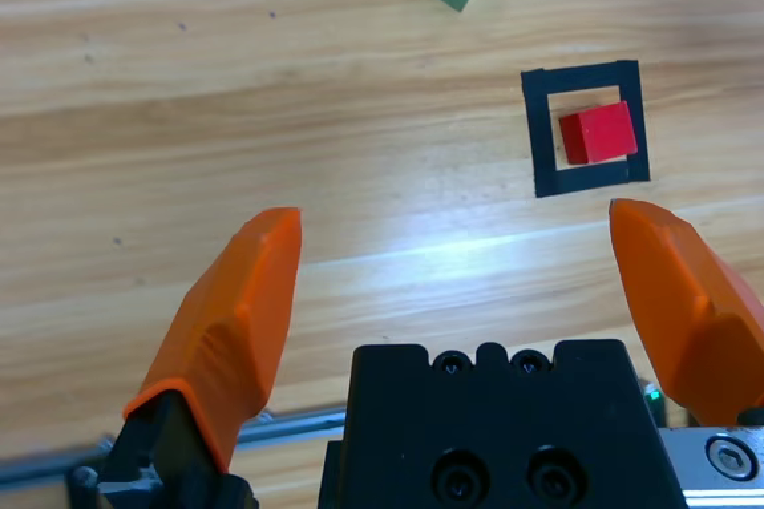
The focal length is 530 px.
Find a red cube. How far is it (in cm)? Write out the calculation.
Pixel: (598, 136)
Edge pixels: (563, 142), (632, 126)
Span in the image = √((632 − 563)² + (142 − 126)²) = 71 px
Physical span ≈ 5.2 cm
Distance = focal length × physical span / span in the image = 530 × 5.2 / 71 = 38.8 cm
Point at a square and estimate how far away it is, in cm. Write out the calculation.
Pixel: (541, 83)
Edge pixels: (579, 67), (594, 188)
Span in the image = √((594 − 579)² + (188 − 67)²) = 122 px
Physical span ≈ 10.1 cm
Distance = focal length × physical span / span in the image = 530 × 10.1 / 122 = 43.9 cm
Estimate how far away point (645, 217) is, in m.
0.120
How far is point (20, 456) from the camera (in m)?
0.385
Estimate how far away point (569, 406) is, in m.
0.071
